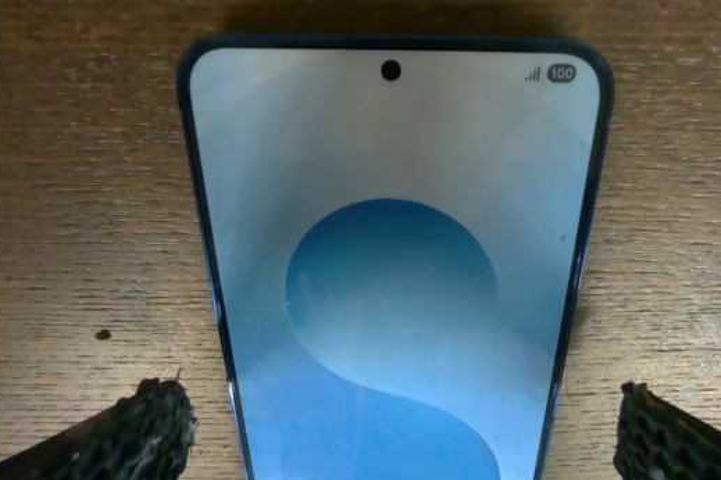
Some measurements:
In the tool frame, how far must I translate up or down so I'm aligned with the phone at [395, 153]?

up 0.052 m

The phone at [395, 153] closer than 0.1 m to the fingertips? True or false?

true

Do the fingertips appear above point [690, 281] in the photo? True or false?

false

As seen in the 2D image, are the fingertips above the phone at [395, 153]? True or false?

false

